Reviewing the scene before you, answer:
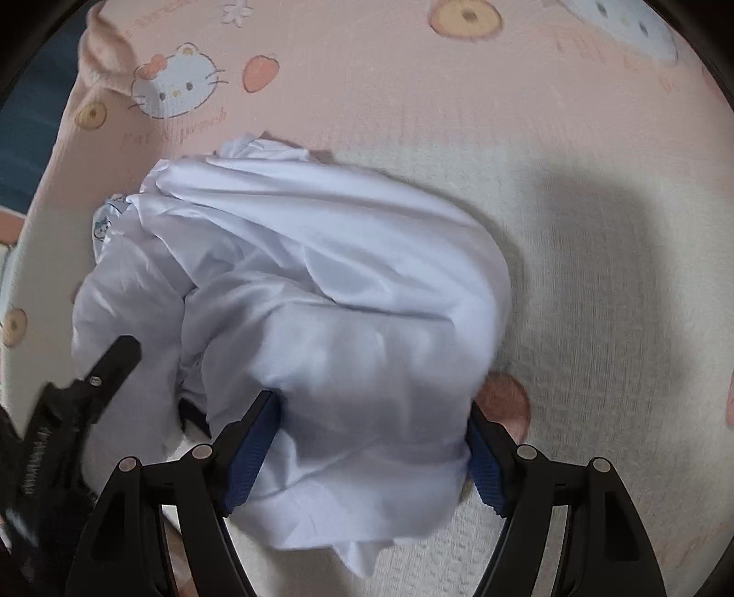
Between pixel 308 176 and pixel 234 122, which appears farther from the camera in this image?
pixel 234 122

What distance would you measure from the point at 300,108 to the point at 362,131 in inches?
3.92

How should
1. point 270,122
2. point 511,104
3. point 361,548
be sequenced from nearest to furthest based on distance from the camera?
point 361,548, point 511,104, point 270,122

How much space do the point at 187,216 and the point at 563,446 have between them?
0.844 ft

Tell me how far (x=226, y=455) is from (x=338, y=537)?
6.2cm

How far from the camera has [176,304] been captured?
0.157 metres

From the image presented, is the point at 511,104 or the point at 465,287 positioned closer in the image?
the point at 465,287

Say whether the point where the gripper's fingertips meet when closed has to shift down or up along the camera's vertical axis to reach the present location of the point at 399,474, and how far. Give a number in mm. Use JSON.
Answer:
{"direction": "down", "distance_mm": 21}

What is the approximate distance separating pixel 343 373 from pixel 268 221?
90 millimetres

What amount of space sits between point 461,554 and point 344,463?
0.085m

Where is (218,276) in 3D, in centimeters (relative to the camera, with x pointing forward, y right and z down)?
(15.4, -9.0, -2.6)

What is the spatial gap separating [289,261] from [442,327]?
86mm

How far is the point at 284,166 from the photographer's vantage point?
15.2 cm

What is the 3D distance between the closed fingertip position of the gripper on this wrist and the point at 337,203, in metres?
0.095

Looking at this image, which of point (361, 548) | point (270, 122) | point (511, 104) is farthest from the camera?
point (270, 122)

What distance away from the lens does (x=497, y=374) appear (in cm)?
11.8

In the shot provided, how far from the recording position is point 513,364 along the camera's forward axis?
0.116 m

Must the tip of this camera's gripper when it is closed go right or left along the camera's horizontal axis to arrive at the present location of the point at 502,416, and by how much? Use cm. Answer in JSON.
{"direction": "right", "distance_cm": 5.9}

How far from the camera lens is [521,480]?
6.1 centimetres

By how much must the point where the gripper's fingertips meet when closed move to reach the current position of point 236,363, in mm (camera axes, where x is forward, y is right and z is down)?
(2, -67, -15)

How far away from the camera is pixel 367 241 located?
0.398 ft

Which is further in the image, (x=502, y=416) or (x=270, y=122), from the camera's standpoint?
(x=270, y=122)

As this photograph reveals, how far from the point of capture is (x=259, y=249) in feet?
0.490

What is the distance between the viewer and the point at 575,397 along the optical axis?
100mm

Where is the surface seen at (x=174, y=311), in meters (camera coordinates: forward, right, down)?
(0.156, -0.127, -0.006)

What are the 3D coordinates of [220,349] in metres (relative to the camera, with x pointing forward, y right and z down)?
(0.141, -0.081, 0.016)

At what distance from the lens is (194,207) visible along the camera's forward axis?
158mm
